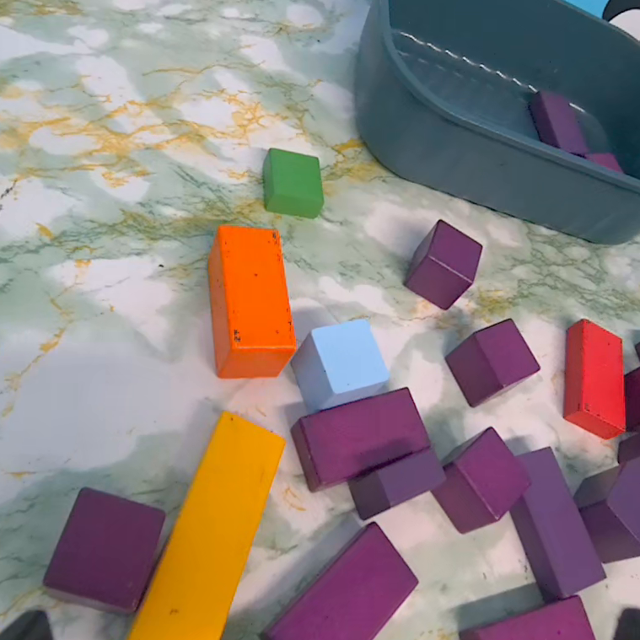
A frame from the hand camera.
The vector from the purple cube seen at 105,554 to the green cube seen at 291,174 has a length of 8in.
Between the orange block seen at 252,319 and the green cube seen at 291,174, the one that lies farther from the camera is the green cube.
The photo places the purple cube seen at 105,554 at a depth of 7in.
